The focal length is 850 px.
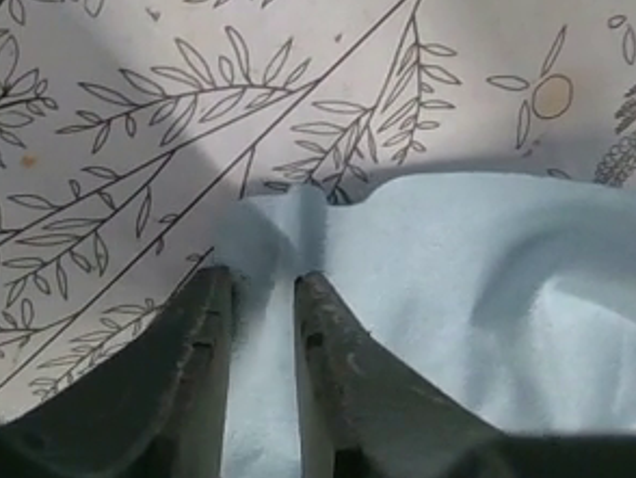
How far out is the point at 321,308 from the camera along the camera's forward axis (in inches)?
4.76

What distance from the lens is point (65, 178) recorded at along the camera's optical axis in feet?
0.432

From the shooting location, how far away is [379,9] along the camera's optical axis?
0.459ft

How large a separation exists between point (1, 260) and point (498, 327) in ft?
0.327

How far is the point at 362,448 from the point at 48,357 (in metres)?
0.089

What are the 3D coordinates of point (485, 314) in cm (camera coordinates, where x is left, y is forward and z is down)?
(-3.4, 17.7, 1.5)

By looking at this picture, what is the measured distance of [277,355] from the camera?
0.530 ft

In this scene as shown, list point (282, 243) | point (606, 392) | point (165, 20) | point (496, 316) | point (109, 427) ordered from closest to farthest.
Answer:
1. point (109, 427)
2. point (165, 20)
3. point (282, 243)
4. point (496, 316)
5. point (606, 392)

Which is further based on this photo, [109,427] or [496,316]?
[496,316]

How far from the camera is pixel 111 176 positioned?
0.135 meters

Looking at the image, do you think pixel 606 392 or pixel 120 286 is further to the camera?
pixel 606 392

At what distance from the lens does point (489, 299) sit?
175 mm

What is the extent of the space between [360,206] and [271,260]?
0.019 meters

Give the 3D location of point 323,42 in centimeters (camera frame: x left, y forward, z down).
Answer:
(-0.1, 13.9, -3.3)

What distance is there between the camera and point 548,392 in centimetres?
18.9

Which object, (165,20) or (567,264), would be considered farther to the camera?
(567,264)

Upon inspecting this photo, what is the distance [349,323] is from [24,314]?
0.059m

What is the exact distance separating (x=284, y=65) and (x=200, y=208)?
0.028 meters

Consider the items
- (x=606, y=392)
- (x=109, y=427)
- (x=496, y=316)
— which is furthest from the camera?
(x=606, y=392)

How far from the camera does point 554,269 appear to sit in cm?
16.9

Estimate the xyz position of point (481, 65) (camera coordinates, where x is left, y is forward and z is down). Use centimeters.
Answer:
(-3.0, 15.3, -3.2)

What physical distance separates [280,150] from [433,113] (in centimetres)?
3.0

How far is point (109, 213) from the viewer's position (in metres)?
0.137
